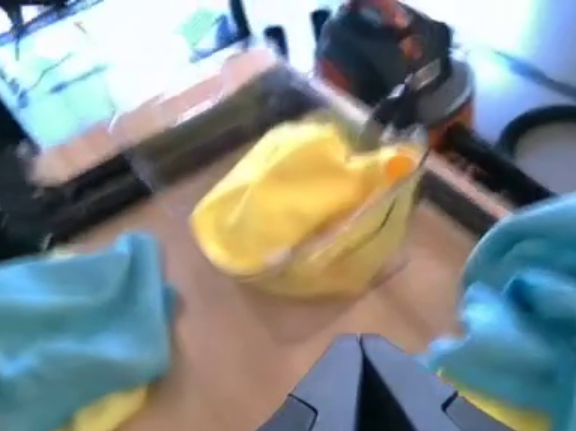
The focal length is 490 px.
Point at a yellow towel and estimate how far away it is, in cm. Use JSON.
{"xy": [301, 203], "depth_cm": 39.9}
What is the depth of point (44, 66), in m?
2.715
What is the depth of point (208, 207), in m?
0.413
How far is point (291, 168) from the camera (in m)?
0.407
